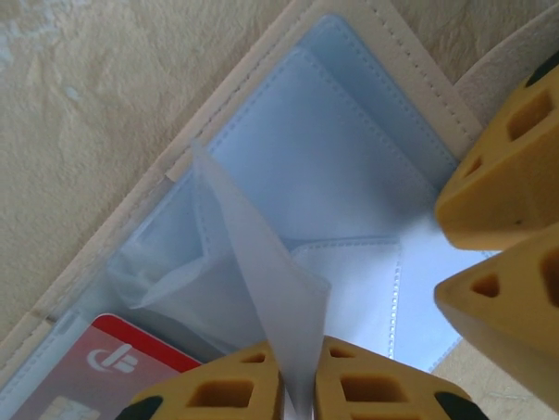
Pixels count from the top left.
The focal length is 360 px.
Which direction, right or left, would you tug the single card holder seen at [416, 56] to get it farther from the middle of the image? Return JSON.
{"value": "right"}
If a plan requires the credit card seen at [84, 390] to be left of the gripper in the camera view, is that requirement met? Return JSON.
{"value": "yes"}
If a hook dragged the credit card seen at [84, 390] horizontally until it reached the nearer side edge of the picture, would it move left or right? Return JSON.
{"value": "left"}
